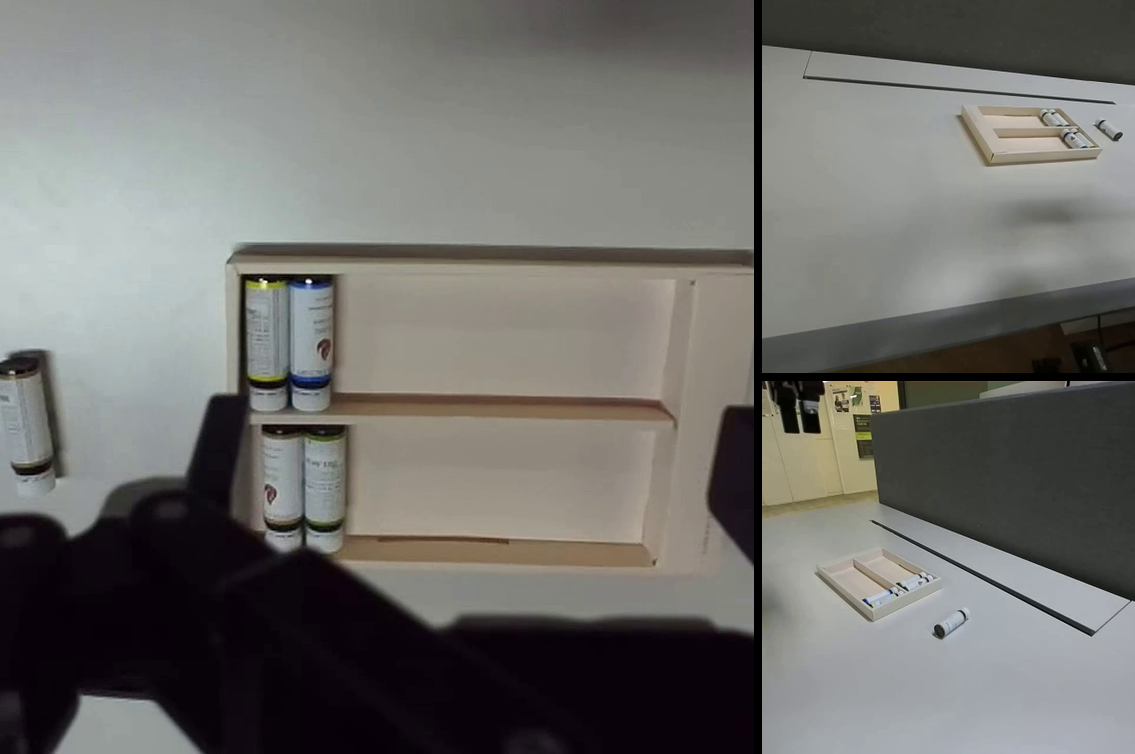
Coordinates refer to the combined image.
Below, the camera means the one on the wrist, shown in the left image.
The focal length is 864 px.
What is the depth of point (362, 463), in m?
0.51
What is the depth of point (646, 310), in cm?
48.9
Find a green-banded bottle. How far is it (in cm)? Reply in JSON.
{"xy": [325, 482], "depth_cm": 50.1}
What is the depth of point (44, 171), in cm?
46.4
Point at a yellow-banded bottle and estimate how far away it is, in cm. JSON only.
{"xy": [268, 334], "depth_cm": 47.2}
